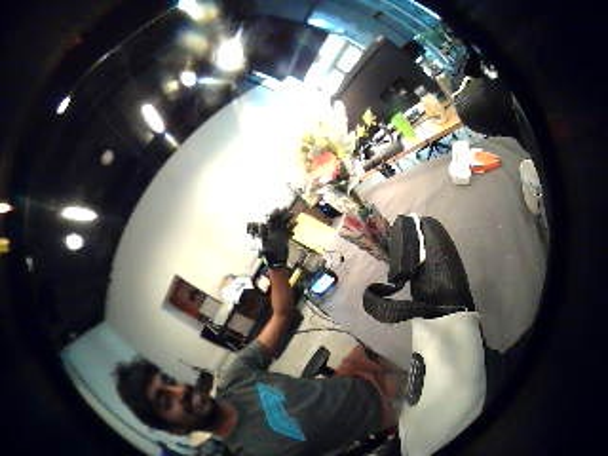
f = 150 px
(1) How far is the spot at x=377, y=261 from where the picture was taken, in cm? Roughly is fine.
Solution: Measured from the camera, the spot at x=377, y=261 is 52 cm away.
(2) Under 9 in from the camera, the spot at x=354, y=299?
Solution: No
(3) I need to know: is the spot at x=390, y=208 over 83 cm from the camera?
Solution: No
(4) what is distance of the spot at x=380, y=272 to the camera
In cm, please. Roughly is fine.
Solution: The estimated depth of the spot at x=380, y=272 from the camera is 47 cm.
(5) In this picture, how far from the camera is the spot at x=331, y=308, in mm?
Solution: Seen from the camera, the spot at x=331, y=308 lies at a depth of 603 mm.
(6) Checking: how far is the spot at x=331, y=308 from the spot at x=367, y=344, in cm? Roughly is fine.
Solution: Taking depth into account, the spot at x=331, y=308 and the spot at x=367, y=344 are 26 cm apart.
